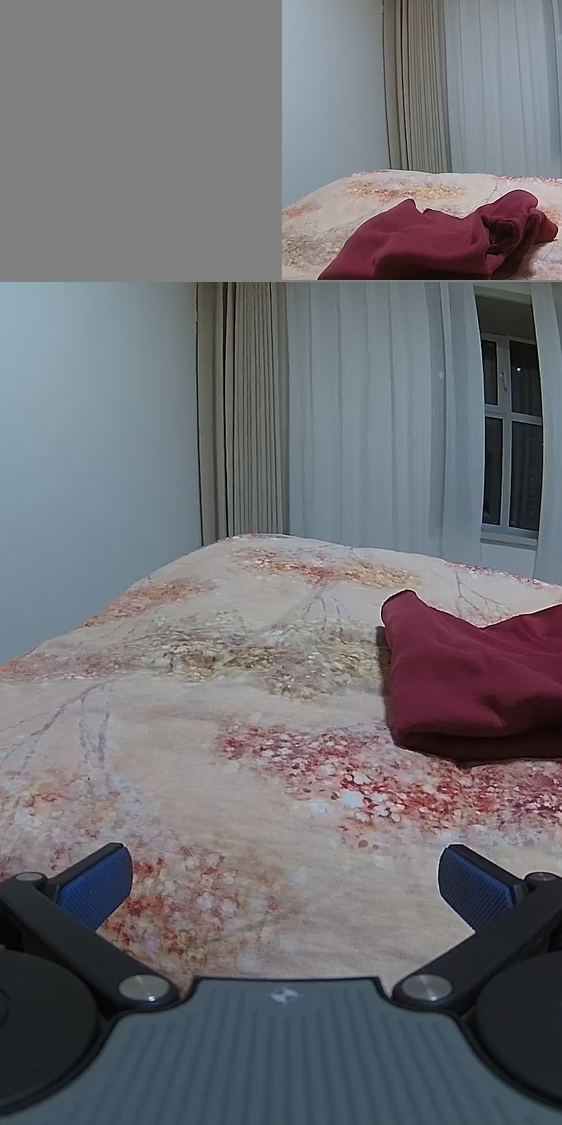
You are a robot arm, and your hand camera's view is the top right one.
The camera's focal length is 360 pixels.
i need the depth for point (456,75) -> 3.00 metres
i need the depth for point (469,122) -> 2.95 metres
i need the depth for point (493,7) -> 2.88 metres
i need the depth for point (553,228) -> 0.47 metres
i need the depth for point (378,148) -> 2.96 metres
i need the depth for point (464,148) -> 2.96 metres
